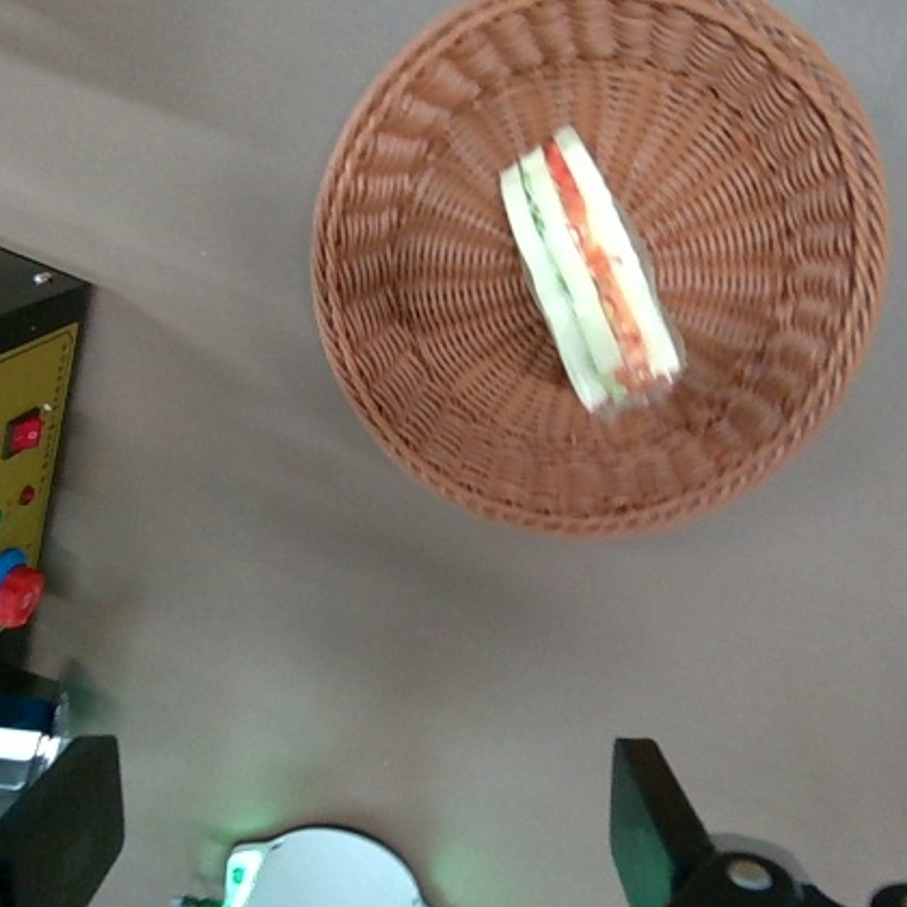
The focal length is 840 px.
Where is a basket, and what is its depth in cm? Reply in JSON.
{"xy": [754, 150], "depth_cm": 43.6}
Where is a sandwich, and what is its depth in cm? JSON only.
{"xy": [590, 279], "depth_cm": 39.5}
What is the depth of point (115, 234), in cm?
51.6
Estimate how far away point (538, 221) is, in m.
0.42
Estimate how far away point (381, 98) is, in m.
0.41
